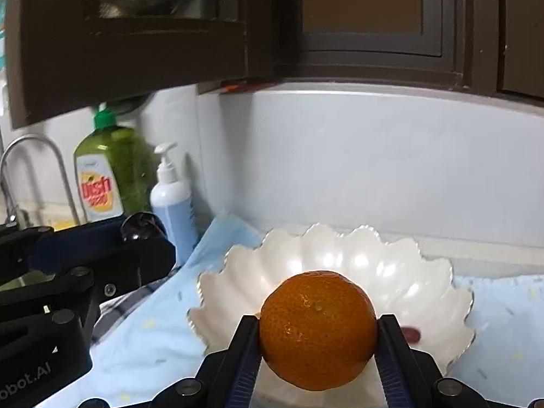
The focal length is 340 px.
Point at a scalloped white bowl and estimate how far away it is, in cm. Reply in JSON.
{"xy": [438, 293], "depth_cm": 35.7}
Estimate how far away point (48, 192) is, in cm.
59.3
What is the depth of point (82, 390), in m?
0.264
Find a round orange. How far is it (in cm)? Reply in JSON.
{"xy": [317, 329], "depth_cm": 10.5}
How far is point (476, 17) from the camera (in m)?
0.356
